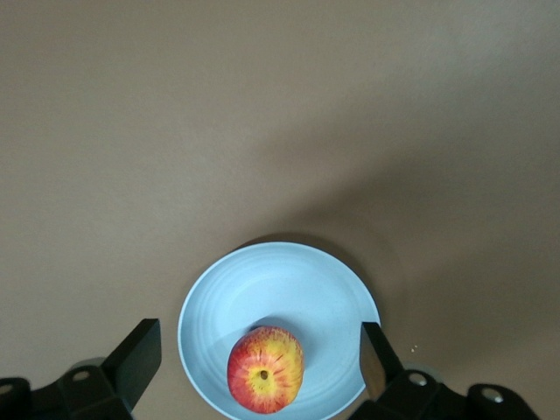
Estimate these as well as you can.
To center the gripper on the blue plate located at (290, 286), go left or right? -> Right
Does the apple located at (265, 363) lie closer than 0.23 m to the tips of the claw? Answer yes or no. -> Yes
What's the approach-axis offset to the blue plate located at (290, 286) from the fingertips? -> 0.179 m
